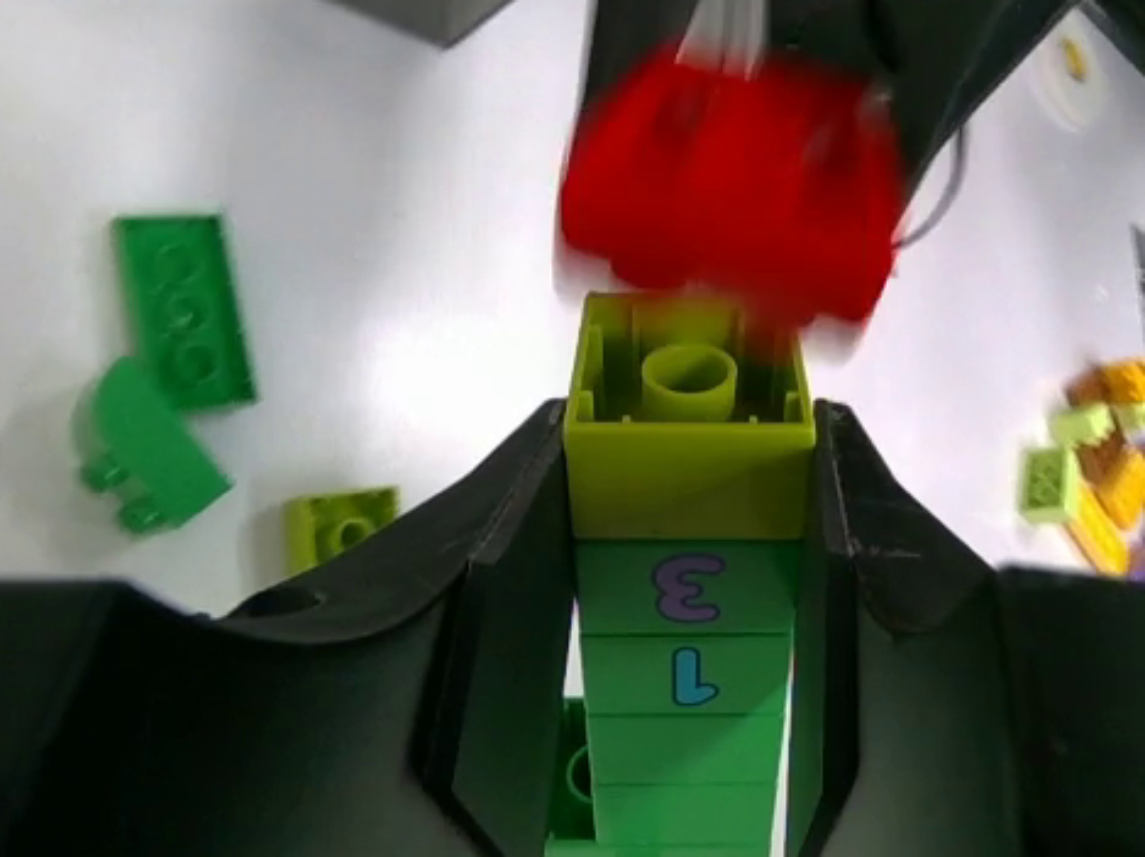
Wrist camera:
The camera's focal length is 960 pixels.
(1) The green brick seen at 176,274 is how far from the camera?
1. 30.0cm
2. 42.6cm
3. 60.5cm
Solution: 1.
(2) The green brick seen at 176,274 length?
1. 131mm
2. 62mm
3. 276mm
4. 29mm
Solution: 2.
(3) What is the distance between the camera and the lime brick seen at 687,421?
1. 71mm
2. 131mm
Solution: 2.
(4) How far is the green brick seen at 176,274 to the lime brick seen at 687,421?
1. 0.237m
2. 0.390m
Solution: 1.
